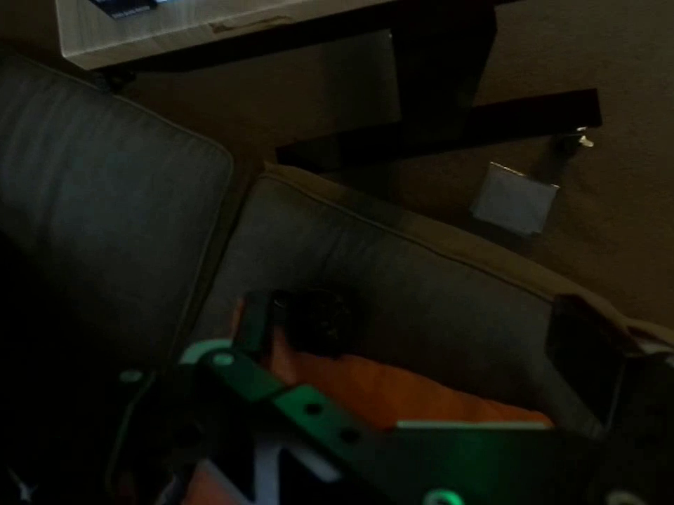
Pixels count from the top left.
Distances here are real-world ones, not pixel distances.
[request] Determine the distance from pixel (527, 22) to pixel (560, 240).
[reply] 0.469 m
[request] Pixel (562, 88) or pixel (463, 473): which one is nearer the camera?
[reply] pixel (463, 473)
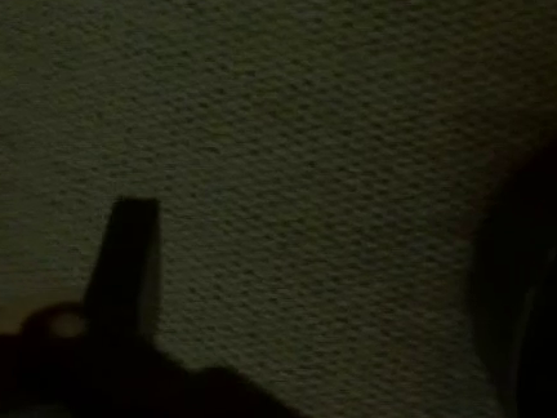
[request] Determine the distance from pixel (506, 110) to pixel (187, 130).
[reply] 0.078 m
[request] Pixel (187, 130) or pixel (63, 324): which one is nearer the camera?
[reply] pixel (63, 324)
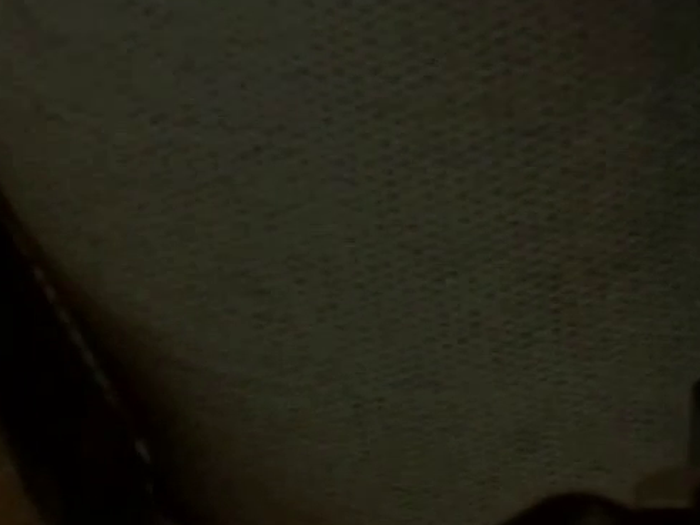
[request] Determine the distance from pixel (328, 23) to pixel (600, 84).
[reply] 0.053 m
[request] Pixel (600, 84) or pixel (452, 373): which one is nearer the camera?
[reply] pixel (600, 84)
